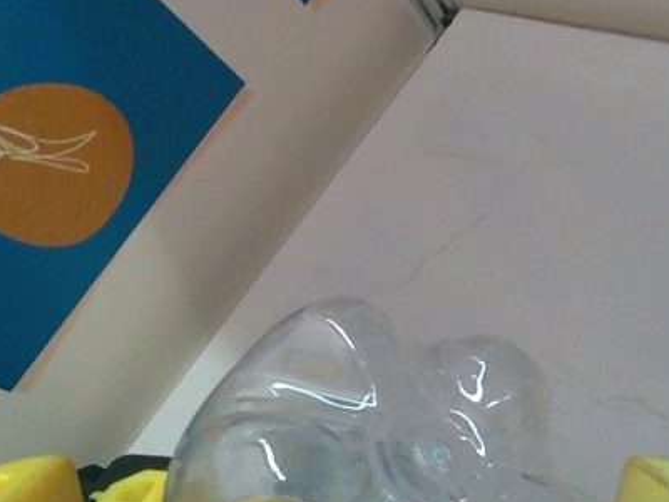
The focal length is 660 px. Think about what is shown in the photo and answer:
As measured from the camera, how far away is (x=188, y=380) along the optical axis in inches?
29.12

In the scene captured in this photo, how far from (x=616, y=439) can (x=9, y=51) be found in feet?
1.905

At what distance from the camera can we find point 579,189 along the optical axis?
0.568 metres

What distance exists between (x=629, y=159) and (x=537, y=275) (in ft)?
0.412

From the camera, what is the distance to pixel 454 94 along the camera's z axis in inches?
28.03

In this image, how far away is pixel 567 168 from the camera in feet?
1.920

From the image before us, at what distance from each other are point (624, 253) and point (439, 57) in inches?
13.59

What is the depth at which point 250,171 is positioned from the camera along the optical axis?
2.498ft

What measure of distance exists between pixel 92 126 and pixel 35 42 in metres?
0.090

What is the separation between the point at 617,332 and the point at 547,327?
5.4cm

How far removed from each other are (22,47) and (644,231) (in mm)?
547

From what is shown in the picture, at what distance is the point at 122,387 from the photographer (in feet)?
2.540

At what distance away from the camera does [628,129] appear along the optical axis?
568 millimetres

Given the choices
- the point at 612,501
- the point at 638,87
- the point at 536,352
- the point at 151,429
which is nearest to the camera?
the point at 612,501

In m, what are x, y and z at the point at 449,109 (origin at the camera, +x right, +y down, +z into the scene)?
(0.123, -0.152, 0.706)

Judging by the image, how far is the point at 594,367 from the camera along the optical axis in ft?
1.600

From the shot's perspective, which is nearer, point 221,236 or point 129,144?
point 129,144

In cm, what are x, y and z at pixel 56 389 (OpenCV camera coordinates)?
(-30.6, 15.2, 72.2)

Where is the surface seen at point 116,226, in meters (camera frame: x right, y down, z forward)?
(-0.229, -0.025, 0.690)

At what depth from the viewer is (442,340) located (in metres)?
0.575

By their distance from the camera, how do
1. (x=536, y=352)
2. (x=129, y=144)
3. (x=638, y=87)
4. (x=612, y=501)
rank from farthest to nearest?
(x=129, y=144) → (x=638, y=87) → (x=536, y=352) → (x=612, y=501)

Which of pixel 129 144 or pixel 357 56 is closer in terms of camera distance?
pixel 129 144

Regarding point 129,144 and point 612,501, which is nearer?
point 612,501
